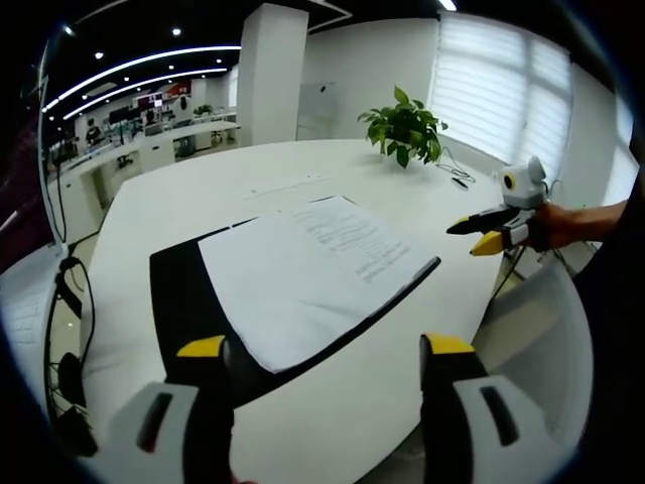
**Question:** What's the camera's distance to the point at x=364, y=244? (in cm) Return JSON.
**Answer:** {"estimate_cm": 39.0}

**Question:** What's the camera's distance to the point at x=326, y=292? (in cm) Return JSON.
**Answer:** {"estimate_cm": 29.5}

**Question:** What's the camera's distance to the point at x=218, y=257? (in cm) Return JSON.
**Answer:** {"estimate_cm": 33.4}

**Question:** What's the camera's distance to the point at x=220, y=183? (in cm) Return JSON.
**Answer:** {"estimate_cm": 59.1}

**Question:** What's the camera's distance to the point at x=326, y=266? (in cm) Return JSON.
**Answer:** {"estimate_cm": 33.7}

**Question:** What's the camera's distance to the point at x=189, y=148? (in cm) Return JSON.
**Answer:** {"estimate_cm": 352.2}

